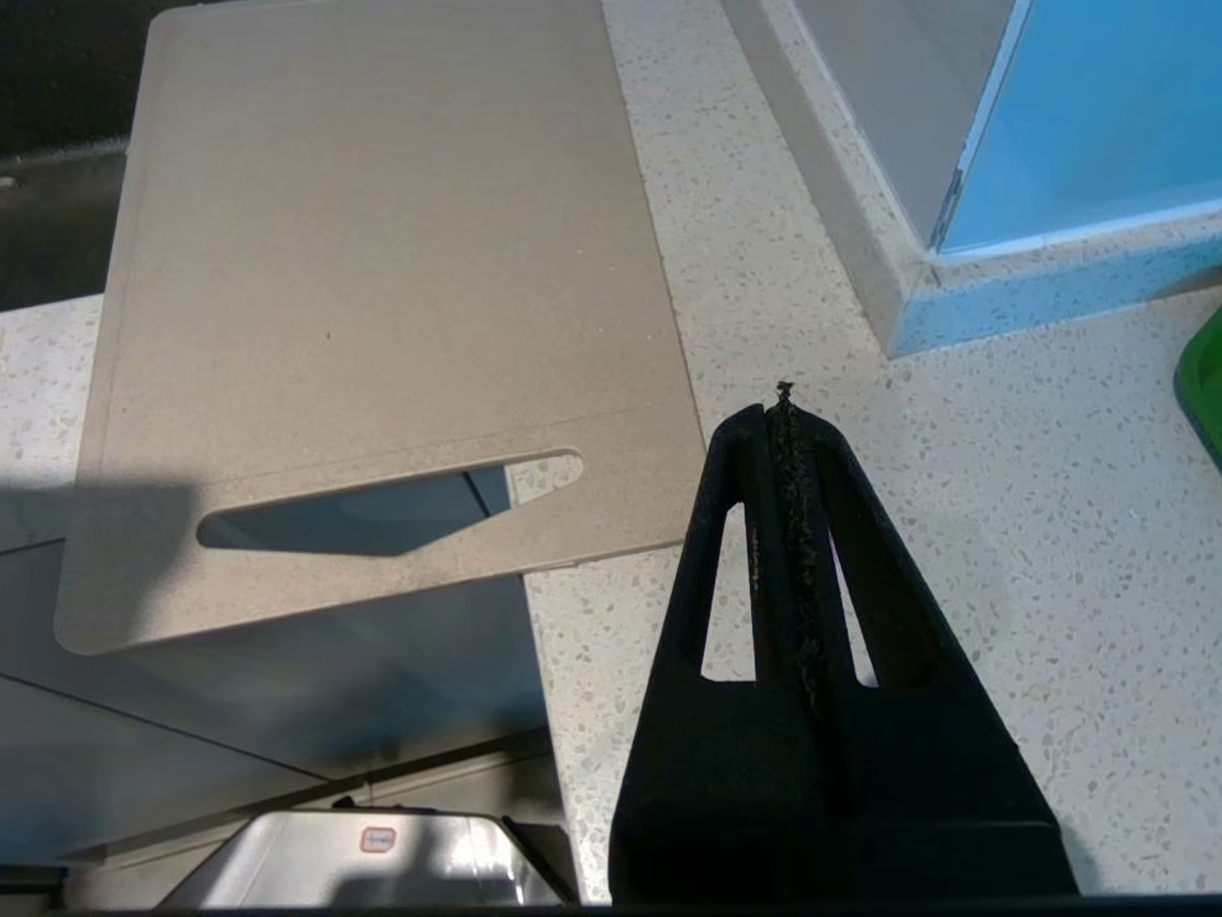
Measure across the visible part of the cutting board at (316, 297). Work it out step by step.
Physical size: about 25.2 cm
Edges: (99, 338), (653, 234)
Size in the image = sqrt((653 - 99)^2 + (338 - 234)^2) = 564 px
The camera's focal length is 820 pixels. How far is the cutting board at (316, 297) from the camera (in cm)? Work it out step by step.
Distance = focal length * physical size / size in the image = 820 * 25.2 / 564 = 36.6 cm
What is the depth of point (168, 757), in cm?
75.3
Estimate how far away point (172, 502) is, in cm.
32.5
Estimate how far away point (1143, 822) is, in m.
0.27
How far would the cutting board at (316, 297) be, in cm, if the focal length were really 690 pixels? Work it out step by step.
Distance = focal length * physical size / size in the image = 690 * 25.2 / 564 = 30.8 cm
